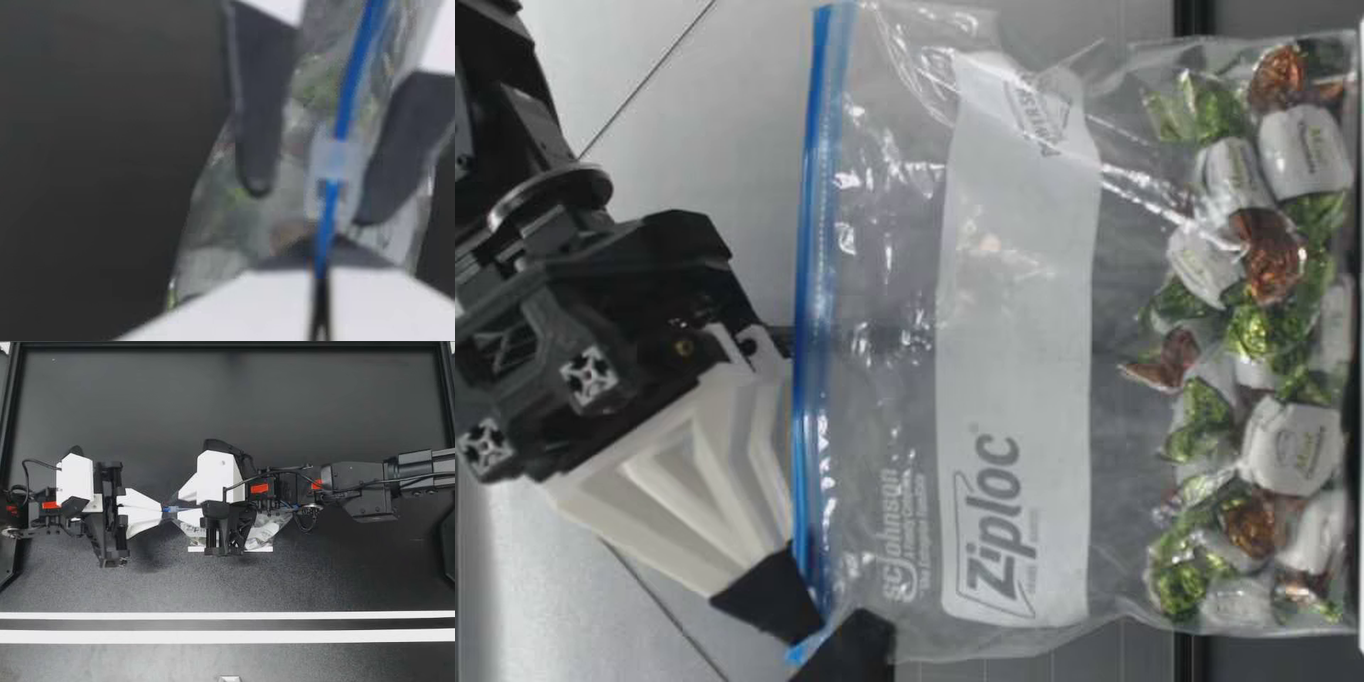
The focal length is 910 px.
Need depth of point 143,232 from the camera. approximately 34.2 centimeters
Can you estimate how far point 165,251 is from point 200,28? approximately 12.8 centimeters
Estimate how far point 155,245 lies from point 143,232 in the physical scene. approximately 0.8 centimeters
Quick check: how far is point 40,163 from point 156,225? approximately 5.5 centimeters
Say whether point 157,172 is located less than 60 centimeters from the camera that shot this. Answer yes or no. yes
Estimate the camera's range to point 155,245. approximately 33.7 centimeters
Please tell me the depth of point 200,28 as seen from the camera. approximately 42.1 centimeters
